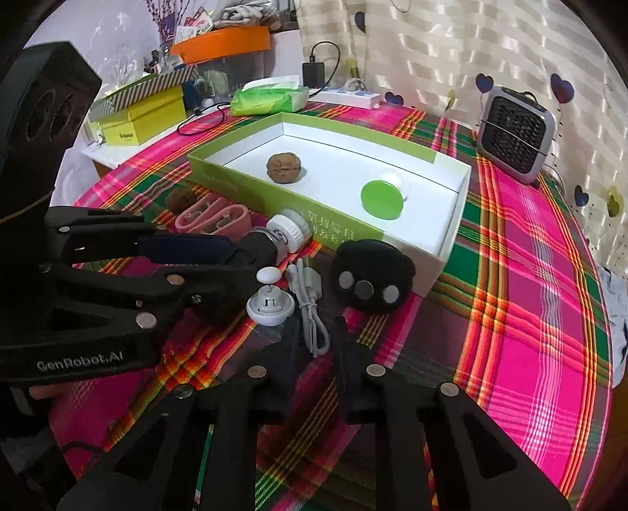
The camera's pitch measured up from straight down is 41°.
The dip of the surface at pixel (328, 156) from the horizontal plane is 1°.
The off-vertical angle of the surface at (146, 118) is 3°.
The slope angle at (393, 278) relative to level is 54°.
